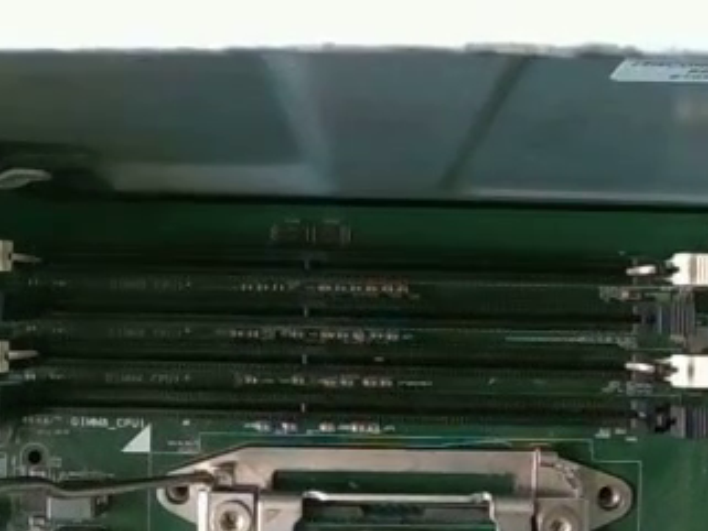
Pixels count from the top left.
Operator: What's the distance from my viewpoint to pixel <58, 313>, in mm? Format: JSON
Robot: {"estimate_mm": 189}
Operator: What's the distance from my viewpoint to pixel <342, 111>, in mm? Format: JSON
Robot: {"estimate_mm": 117}
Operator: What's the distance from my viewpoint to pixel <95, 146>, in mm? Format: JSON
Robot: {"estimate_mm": 161}
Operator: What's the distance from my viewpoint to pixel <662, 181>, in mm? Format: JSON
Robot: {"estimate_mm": 170}
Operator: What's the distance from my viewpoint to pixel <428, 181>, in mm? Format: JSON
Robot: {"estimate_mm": 169}
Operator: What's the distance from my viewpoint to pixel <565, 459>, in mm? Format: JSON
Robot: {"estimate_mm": 187}
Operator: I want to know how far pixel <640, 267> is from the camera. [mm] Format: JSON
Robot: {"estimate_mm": 185}
